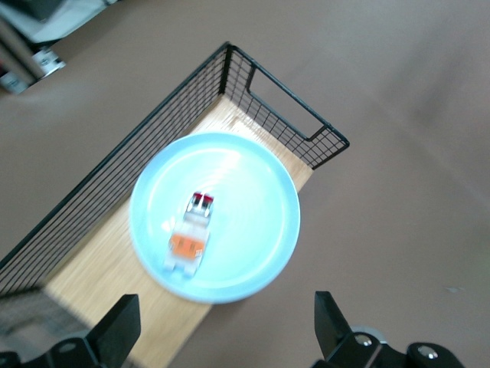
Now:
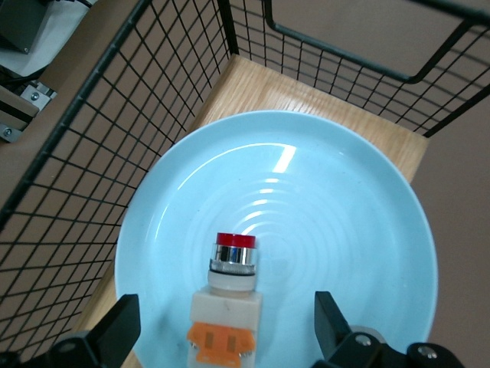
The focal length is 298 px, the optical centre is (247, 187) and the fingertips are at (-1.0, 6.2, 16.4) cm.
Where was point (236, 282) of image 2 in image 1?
[200, 218]
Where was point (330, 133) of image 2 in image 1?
[265, 155]
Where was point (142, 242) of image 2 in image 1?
[148, 188]
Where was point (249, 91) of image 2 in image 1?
[225, 118]
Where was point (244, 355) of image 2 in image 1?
[197, 254]
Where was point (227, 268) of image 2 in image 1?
[196, 211]
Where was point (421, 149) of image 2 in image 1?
[308, 174]
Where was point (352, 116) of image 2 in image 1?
[278, 148]
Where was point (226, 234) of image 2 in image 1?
[198, 194]
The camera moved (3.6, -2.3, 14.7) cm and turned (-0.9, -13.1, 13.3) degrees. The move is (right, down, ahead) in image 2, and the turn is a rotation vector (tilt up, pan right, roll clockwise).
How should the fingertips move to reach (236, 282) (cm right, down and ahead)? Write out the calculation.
In image 1: (200, 218)
Lens distortion: small
Without the rotation = (200, 218) rotated by (0.9, 13.1, -13.3) degrees = (276, 215)
Parallax in y = 215 - 282 = -67 px
Pixels from centre = 215 - 187 = 28 px
Depth = (focal length * move down - pixels from centre * move ahead) / parallax = (298 * (-2.3) - 28 * 14.7) / (-67) = (-685.4 - 411.6) / (-67) = -1097 / (-67) = 16.4 cm
Right of the camera = (x - centre x) * depth / focal length = (236 - 247) * 16.4 / 298 = -0.6 cm
Down from the camera = (y - centre y) * depth / focal length = (282 - 187) * 16.4 / 298 = 5.2 cm
From the fingertips = (right, down, depth) - fingertips = (-0.6, 5.2, 16.4) - (-1.0, 6.2, 16.4) = (0.4, -1.0, 0.0) cm
Between the fingers? yes
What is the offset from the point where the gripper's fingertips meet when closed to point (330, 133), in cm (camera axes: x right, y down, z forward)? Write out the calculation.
In image 1: (265, 155)
Lens distortion: small
Without the rotation = (265, 155) rotated by (0.9, 13.1, -13.3) degrees = (326, 137)
Parallax in x = 326 - 330 = -4 px, too small to triangulate
Depth ≈ 18.0 cm
Right of the camera = (x - centre x) * depth / focal length = (330 - 247) * 18.0 / 298 = 5.0 cm
Down from the camera = (y - centre y) * depth / focal length = (133 - 187) * 18.0 / 298 = -3.3 cm
From the fingertips = (right, down, depth) - fingertips = (5.0, -3.3, 18.0) - (-1.0, 6.2, 16.4) = (6.0, -9.5, 1.6) cm
Between the fingers? no
